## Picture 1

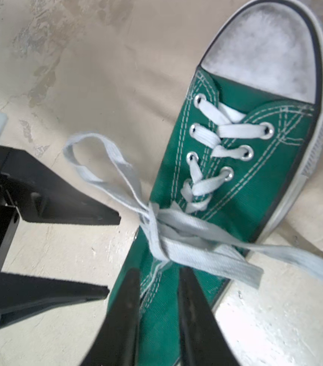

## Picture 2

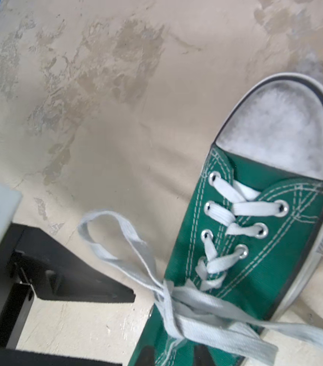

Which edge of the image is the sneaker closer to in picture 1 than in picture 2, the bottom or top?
top
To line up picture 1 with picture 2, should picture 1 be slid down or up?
down
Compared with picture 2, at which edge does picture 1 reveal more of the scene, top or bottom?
bottom
